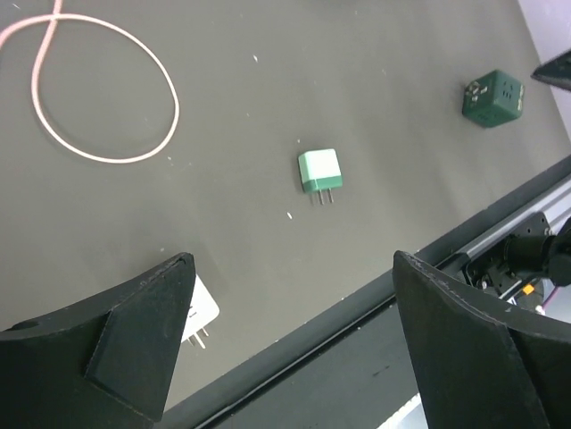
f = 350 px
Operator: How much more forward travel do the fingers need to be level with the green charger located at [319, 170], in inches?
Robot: About 8.3 inches.
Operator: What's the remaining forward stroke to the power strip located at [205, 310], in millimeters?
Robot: About 50 millimeters.
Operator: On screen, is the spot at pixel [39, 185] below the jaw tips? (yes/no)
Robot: No.
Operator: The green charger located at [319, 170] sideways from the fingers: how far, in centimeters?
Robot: 3.0 centimeters to the right.
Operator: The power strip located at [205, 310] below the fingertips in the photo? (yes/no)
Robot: Yes.
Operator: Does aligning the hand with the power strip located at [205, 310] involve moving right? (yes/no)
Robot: No.
